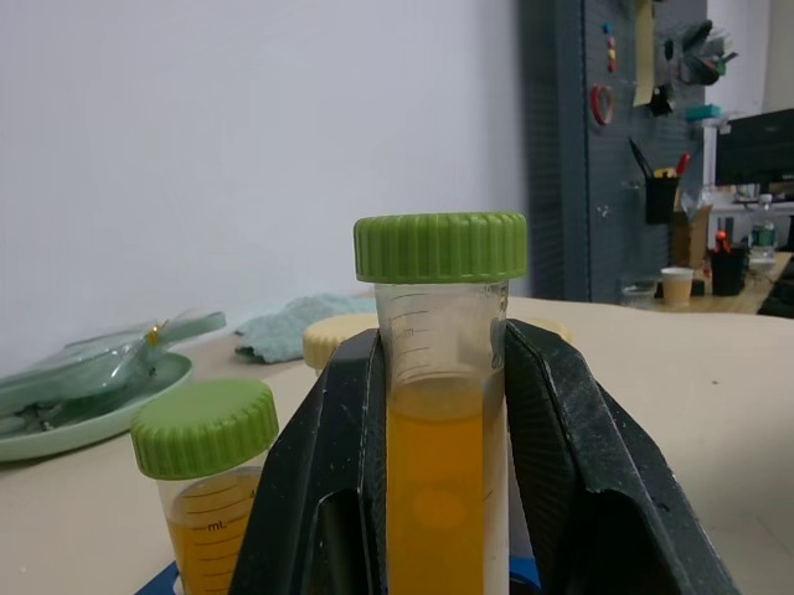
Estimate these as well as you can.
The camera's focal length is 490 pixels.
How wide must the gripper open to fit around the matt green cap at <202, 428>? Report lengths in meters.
~0.032 m

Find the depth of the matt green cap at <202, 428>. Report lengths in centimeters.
~11.0 cm

